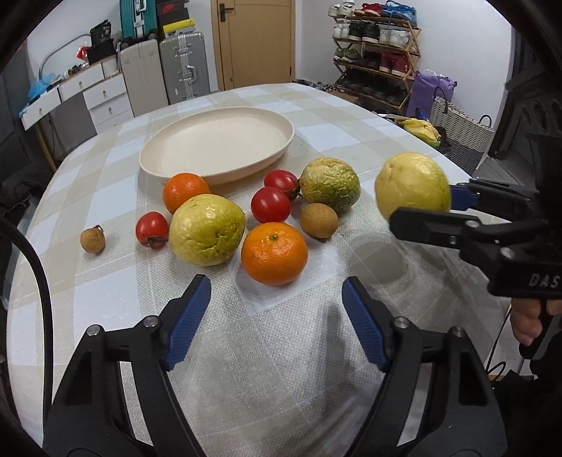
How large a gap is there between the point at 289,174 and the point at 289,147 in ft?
0.365

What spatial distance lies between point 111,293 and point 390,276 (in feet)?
0.829

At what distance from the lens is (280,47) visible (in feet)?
8.129

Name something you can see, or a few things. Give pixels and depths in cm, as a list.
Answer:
- cream plate (218, 144): 31.3 cm
- orange (275, 253): 14.2 cm
- green wrinkled guava (330, 185): 18.4 cm
- shoe rack (376, 53): 129.5 cm

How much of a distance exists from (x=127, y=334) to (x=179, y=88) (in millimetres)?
2225

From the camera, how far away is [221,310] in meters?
0.150

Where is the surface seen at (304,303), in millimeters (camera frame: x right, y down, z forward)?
(22, 62, 153)

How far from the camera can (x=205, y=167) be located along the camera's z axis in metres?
0.272

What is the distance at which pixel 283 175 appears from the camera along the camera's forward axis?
0.706ft

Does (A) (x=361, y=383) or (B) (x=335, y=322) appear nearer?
(A) (x=361, y=383)

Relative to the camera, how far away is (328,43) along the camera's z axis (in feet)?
6.591

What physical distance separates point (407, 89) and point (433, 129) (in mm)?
880

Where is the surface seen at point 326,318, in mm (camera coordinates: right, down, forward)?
(38, 72, 144)

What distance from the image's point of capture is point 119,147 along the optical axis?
36.1 centimetres

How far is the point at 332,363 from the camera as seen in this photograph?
0.120 metres

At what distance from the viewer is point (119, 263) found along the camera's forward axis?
0.173 metres

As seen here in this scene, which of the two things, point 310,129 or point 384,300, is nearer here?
point 384,300
